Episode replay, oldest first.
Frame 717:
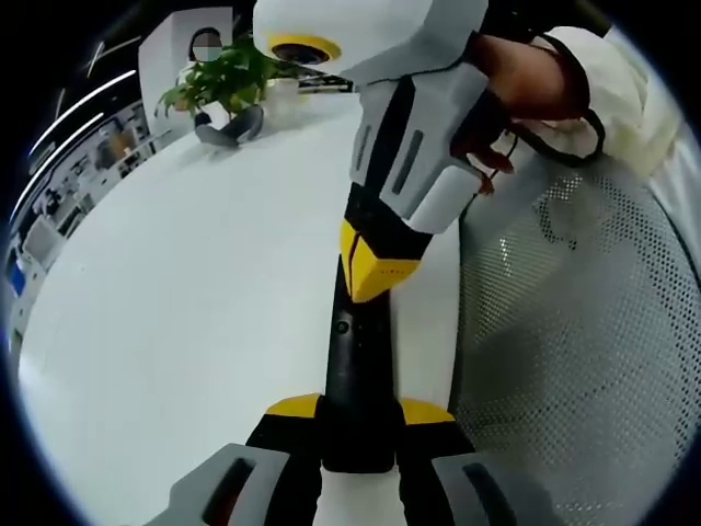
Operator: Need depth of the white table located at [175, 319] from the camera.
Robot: 149 mm.
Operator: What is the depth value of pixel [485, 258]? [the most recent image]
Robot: 178 mm.
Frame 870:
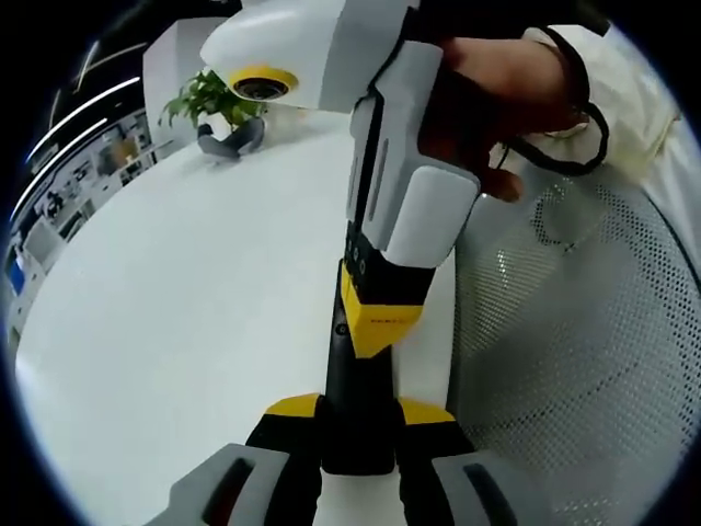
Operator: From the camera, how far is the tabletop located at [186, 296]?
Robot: 170 mm.
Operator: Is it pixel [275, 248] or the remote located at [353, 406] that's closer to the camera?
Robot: The remote located at [353, 406].
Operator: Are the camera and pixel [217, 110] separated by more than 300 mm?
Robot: Yep.
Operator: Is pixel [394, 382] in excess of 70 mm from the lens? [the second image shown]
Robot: Yep.
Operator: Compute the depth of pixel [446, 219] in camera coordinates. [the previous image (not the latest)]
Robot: 86 mm.
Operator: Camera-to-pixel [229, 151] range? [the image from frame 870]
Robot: 375 mm.
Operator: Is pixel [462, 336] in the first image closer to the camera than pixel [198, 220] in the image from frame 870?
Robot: Yep.
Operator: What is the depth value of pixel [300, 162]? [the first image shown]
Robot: 320 mm.
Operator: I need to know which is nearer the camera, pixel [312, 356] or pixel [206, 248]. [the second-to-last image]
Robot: Pixel [312, 356].
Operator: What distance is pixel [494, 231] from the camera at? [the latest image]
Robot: 182 mm.
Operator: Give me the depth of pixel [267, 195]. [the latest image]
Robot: 289 mm.
